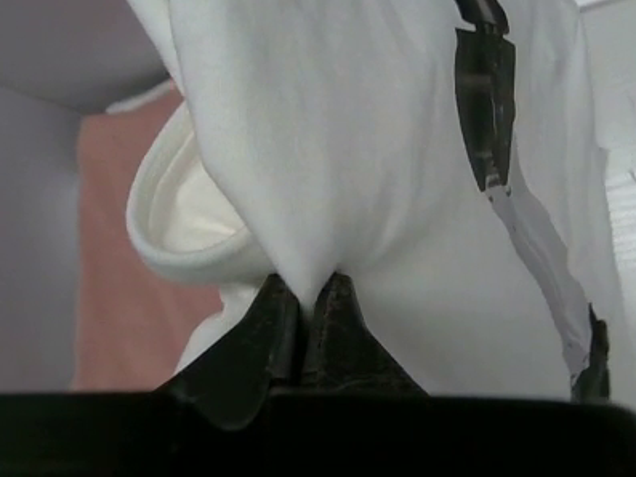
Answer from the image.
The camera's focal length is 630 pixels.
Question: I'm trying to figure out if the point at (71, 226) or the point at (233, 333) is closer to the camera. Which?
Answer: The point at (233, 333) is in front.

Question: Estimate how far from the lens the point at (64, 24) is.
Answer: 34.3 cm or so.

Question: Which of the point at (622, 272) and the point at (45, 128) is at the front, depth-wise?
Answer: The point at (622, 272).

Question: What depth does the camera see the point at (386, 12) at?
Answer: That's 16.8 cm.

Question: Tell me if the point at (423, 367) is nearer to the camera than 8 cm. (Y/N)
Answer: N

